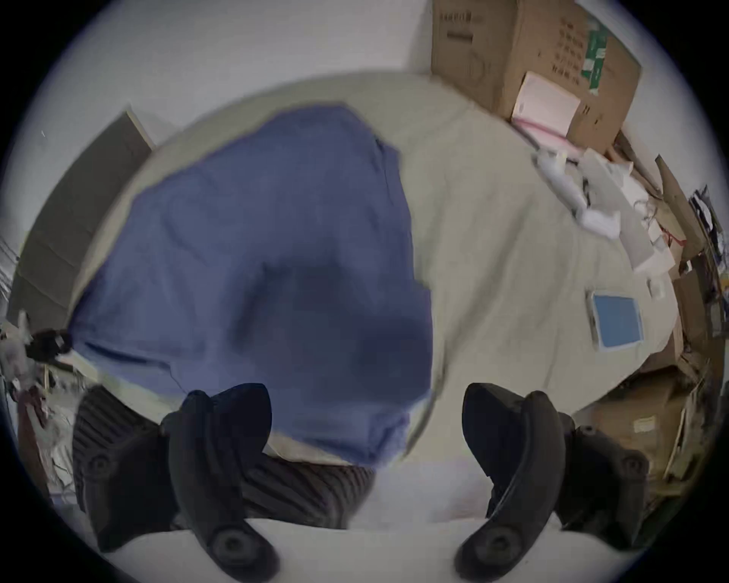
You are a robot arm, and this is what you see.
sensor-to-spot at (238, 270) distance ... 23.2 centimeters
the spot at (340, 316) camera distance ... 18.9 centimeters
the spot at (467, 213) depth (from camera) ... 21.2 centimeters
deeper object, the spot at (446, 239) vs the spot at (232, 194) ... The spot at (232, 194)
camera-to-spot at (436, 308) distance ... 17.3 centimeters
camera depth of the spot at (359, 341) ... 19.0 centimeters
